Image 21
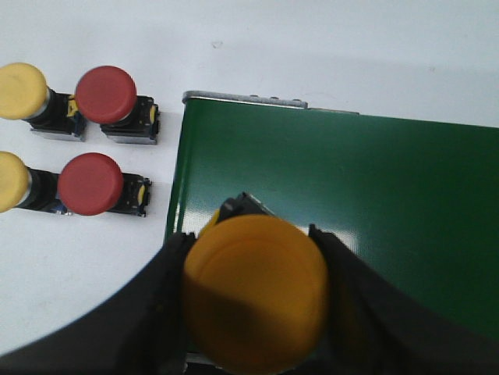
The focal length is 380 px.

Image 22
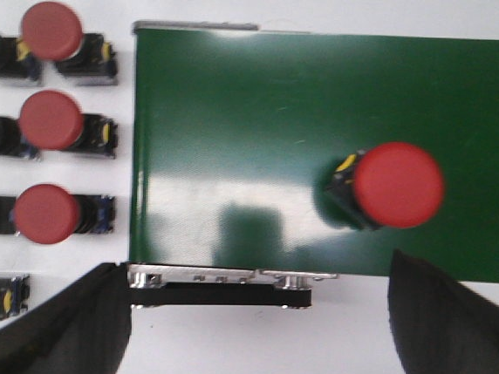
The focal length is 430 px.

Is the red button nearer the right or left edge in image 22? right
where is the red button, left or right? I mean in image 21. left
